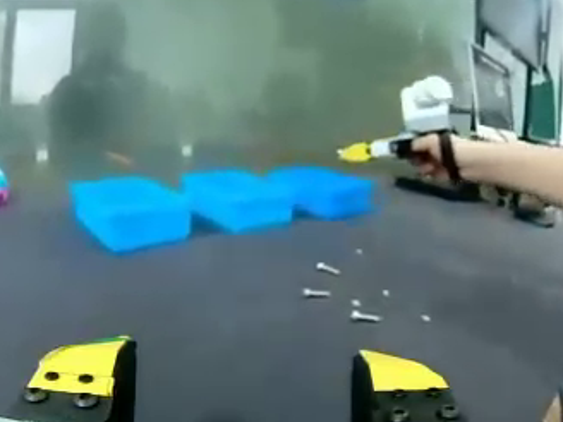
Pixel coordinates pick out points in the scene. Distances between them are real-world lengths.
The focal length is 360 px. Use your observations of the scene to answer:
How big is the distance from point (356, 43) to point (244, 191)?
0.60 m

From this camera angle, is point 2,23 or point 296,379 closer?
point 296,379

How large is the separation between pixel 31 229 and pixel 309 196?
1.506 ft

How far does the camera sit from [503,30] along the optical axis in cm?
72.3

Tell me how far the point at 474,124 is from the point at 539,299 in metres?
0.66

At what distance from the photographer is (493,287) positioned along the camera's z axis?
37.2 centimetres

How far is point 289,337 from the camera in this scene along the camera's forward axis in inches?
11.18

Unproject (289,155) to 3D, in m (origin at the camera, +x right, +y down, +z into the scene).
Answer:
(0.019, -0.133, 0.866)

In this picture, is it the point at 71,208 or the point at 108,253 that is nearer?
the point at 108,253

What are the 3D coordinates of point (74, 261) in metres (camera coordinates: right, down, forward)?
(-0.247, 0.063, 0.385)

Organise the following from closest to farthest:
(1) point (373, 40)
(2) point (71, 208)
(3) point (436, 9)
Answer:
(2) point (71, 208) < (1) point (373, 40) < (3) point (436, 9)

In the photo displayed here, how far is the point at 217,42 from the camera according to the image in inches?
27.15

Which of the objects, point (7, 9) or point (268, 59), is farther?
point (268, 59)

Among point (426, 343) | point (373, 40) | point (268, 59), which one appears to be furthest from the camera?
point (373, 40)

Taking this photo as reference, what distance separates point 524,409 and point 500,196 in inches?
28.84

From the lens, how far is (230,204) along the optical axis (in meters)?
0.49

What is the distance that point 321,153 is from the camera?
920 mm

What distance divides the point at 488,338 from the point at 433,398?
9.94 inches

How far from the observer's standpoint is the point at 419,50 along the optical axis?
104.7cm

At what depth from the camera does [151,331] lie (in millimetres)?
274

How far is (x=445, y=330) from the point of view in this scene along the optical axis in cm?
29.3

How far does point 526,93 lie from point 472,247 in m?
1.09

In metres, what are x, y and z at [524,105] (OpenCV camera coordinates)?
(0.976, -0.403, 1.169)
